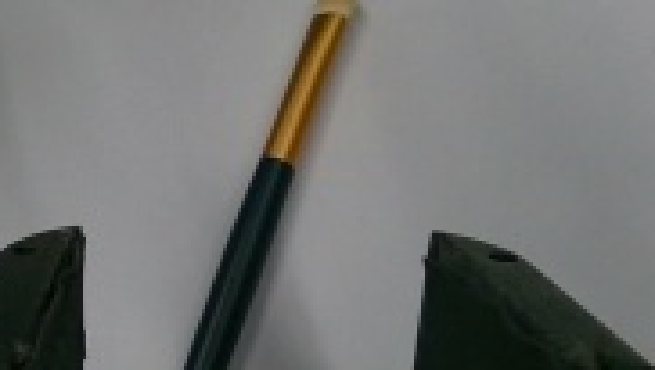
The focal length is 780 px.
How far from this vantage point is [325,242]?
153mm

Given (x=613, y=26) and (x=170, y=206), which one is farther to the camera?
(x=613, y=26)

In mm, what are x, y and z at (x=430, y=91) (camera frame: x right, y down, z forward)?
(20, -19, 168)

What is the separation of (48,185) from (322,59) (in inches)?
2.44

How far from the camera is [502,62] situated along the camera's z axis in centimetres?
17.1

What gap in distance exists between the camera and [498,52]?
0.565 feet

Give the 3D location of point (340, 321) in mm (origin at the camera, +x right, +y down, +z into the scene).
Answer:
(2, 25, 147)

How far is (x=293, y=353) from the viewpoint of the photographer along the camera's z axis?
144 mm

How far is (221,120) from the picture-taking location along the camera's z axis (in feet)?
0.535

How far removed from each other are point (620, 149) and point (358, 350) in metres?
0.065

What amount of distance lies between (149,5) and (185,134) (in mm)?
34

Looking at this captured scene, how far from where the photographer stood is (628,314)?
5.92 inches

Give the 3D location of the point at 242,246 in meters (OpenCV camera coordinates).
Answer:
(-0.016, 0.012, 0.147)

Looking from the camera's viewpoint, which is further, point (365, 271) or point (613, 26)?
point (613, 26)

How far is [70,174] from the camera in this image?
0.514ft

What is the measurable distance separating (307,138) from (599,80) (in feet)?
0.193

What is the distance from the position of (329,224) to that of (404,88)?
1.33 inches

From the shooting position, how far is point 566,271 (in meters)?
0.153

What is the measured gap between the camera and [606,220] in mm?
158

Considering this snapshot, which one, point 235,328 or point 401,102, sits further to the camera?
point 401,102

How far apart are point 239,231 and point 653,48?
9.2 cm
